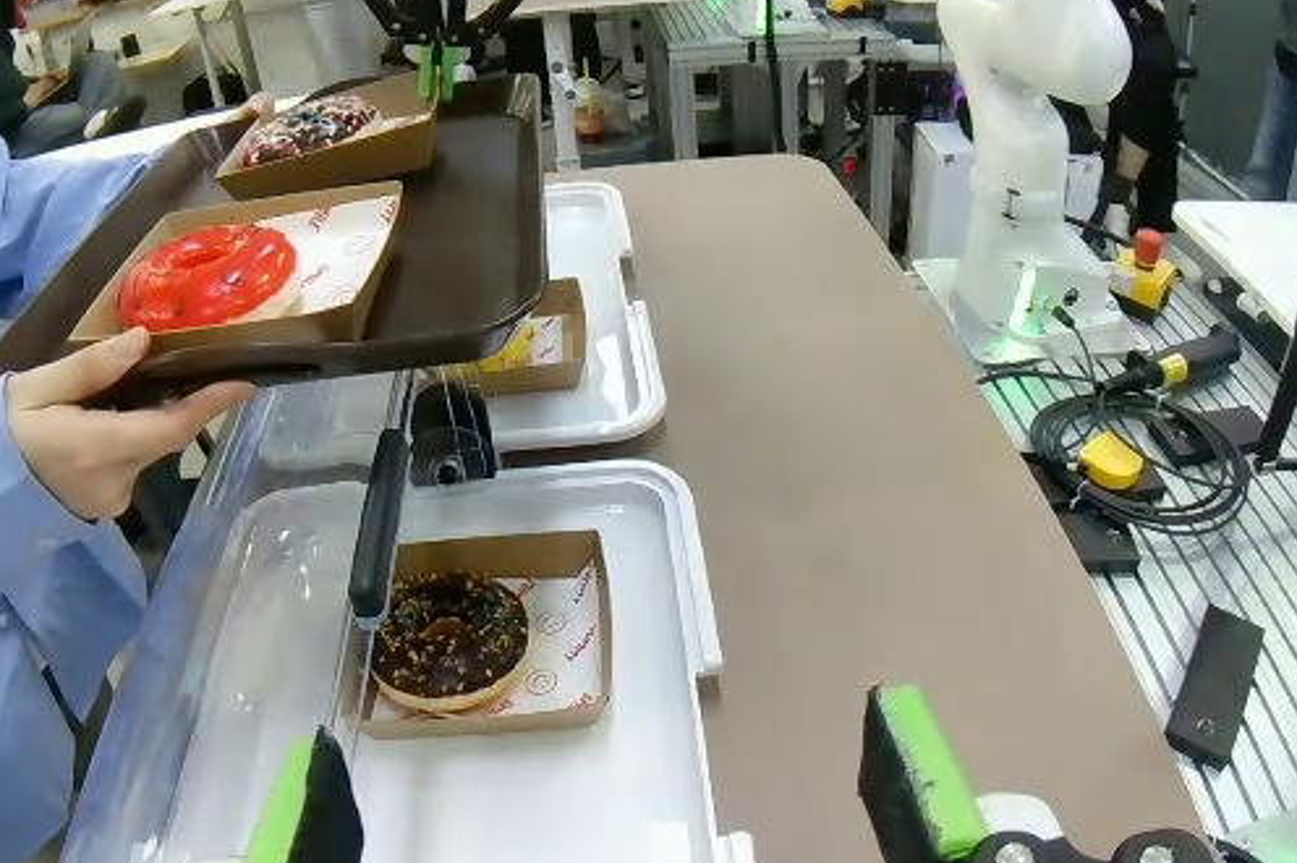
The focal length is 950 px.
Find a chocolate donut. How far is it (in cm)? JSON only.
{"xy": [453, 631], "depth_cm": 51.8}
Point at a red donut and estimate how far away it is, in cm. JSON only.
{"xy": [220, 273], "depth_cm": 44.5}
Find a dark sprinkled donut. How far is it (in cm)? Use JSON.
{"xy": [325, 121], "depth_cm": 59.6}
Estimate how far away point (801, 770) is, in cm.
45.3
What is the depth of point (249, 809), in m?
0.464
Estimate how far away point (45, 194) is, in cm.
59.4
